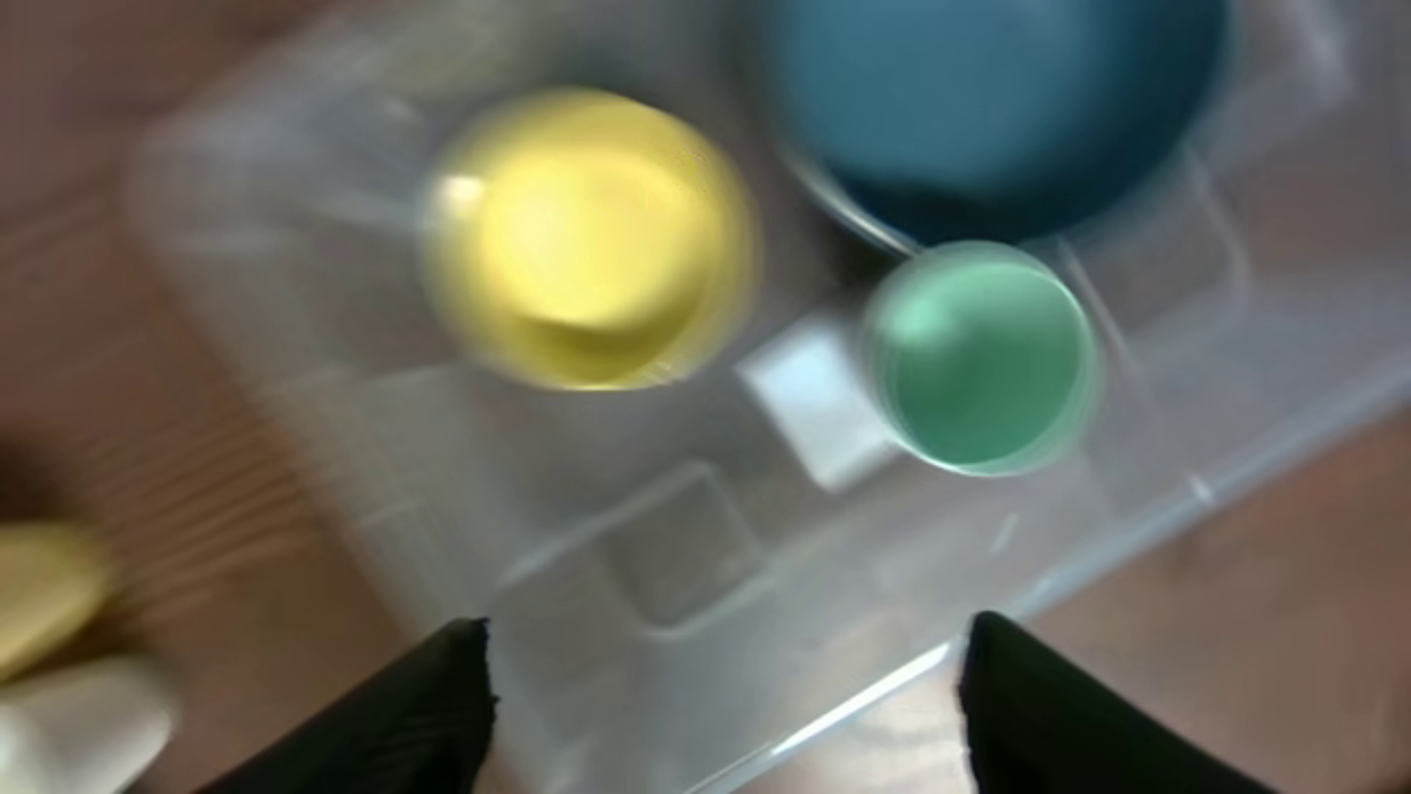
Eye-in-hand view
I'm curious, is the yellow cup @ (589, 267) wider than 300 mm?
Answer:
no
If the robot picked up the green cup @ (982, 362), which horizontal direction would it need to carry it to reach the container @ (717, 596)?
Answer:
left
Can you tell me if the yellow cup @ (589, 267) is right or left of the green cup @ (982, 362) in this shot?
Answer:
left
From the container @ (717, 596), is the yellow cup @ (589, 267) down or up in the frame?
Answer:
up
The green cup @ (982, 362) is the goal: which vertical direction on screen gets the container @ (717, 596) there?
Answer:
up
